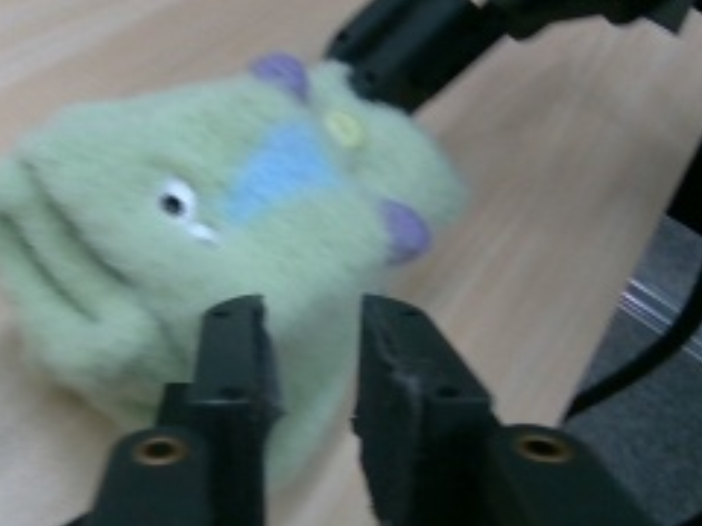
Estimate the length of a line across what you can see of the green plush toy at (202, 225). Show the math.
Physical span: about 8.7 cm
Opposite edges: (94, 401), (301, 65)
Span in the image = sqrt((301 - 94)^2 + (401 - 65)^2) = 395 px
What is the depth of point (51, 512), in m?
0.136
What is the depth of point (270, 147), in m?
0.123
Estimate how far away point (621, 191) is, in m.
0.243
